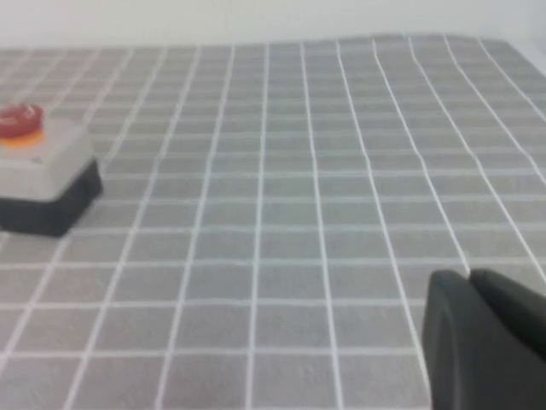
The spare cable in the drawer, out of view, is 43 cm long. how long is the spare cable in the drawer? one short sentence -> The spare cable is 43 cm long.
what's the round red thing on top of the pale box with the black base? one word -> Button
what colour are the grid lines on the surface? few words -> white or off-white
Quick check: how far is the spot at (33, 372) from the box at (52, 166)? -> The distance is about 141 mm.
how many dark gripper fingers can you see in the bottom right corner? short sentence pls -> There is one dark gripper finger visible.
